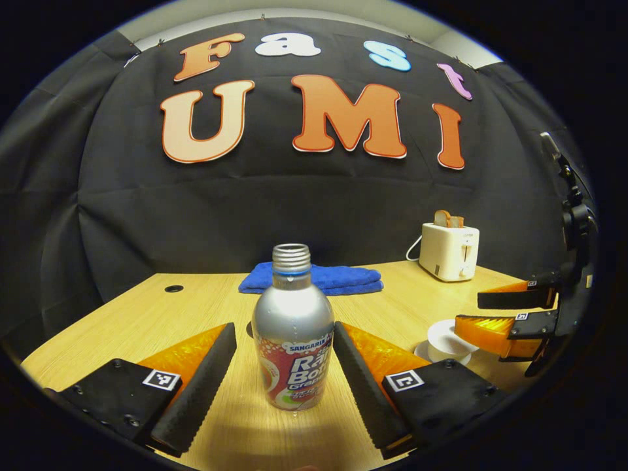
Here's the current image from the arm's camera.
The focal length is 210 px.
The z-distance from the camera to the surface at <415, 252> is 69 centimeters.
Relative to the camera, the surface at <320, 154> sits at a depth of 53 centimeters.
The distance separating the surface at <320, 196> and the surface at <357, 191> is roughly 11 centimeters.
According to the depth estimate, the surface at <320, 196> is 57 centimeters from the camera.
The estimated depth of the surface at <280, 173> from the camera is 52 centimeters.
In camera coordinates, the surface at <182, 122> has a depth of 41 centimeters.
